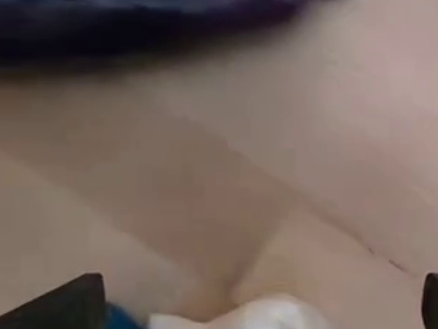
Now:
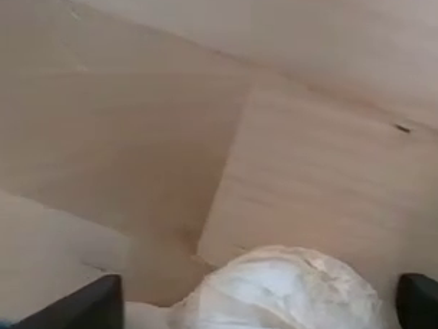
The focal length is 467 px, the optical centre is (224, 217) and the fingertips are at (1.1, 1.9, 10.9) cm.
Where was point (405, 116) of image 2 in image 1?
[372, 243]
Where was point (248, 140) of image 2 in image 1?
[283, 235]
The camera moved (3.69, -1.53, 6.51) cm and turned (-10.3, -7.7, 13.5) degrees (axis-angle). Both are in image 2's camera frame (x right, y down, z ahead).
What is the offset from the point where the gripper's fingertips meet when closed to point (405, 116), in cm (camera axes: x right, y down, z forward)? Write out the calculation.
Match in image 1: (372, 243)
Lens distortion: small
Without the rotation = (372, 243) rotated by (10.3, 7.7, -13.5) degrees = (439, 113)
Disparity in x = 439 - 405 = 34 px
Pixels from centre = 439 - 224 = 215 px
Depth = (focal length * move right - pixels from centre * move ahead) / disparity = (467 * 3.69 - 215 * 6.51) / 34 = (1723.23 - 1399.65) / 34 = 323.58 / 34 = 9.5 cm
Right of the camera = (x - centre x) * depth / focal length = (405 - 224) * 9.5 / 467 = 3.7 cm
Down from the camera = (y - centre y) * depth / focal length = (116 - 217) * 9.5 / 467 = -2.1 cm
From the fingertips = (right, down, depth) - fingertips = (3.7, -2.1, 9.5) - (1.1, 1.9, 10.9) = (2.6, -4.0, -1.4) cm
Between the fingers? no
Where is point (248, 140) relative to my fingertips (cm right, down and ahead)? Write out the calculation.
Match in image 1: (283, 235)
Lens distortion: small
Without the rotation = (283, 235) rotated by (10.3, 7.7, -13.5) degrees = (342, 128)
Disparity in x = 342 - 248 = 94 px
Pixels from centre = 342 - 224 = 118 px
Depth = (focal length * move right - pixels from centre * move ahead) / disparity = (467 * 3.69 - 118 * 6.51) / 94 = (1723.23 - 768.18) / 94 = 955.05 / 94 = 10.2 cm
Right of the camera = (x - centre x) * depth / focal length = (248 - 224) * 10.2 / 467 = 0.5 cm
Down from the camera = (y - centre y) * depth / focal length = (140 - 217) * 10.2 / 467 = -1.7 cm
From the fingertips = (right, down, depth) - fingertips = (0.5, -1.7, 10.2) - (1.1, 1.9, 10.9) = (-0.6, -3.6, -0.7) cm
Between the fingers? no
